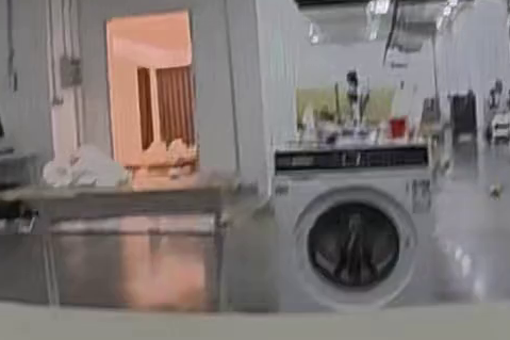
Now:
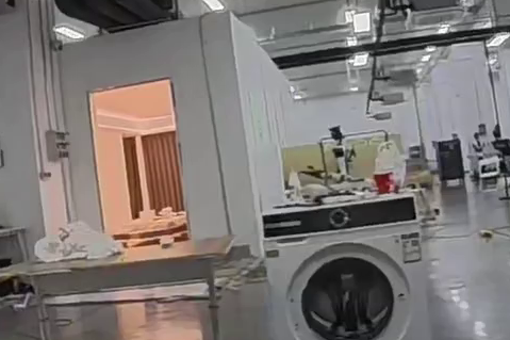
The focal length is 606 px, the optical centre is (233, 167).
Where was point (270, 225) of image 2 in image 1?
[281, 161]
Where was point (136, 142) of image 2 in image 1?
[151, 74]
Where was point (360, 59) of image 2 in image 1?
[381, 5]
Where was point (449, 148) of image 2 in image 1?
[464, 103]
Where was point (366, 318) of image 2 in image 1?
[371, 263]
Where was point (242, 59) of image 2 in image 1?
out of view
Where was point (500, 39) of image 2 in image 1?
out of view
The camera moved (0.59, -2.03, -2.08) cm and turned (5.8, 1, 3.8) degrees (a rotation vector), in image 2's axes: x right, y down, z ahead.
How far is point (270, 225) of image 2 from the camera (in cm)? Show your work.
Match in image 1: (281, 161)
Lens distortion: small
Without the rotation = (281, 161) rotated by (-5.8, -1, -3.8) degrees = (272, 220)
Disparity in y = 220 - 225 = -5 px, too small to triangulate
Estimated depth ≈ 226.3 cm
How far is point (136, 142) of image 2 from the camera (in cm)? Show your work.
Match in image 1: (151, 74)
Lens distortion: small
Without the rotation = (151, 74) rotated by (-5.8, -1, -3.8) degrees = (137, 142)
Disparity in x = 137 - 136 = 1 px, too small to triangulate
Estimated depth ≈ 787.9 cm
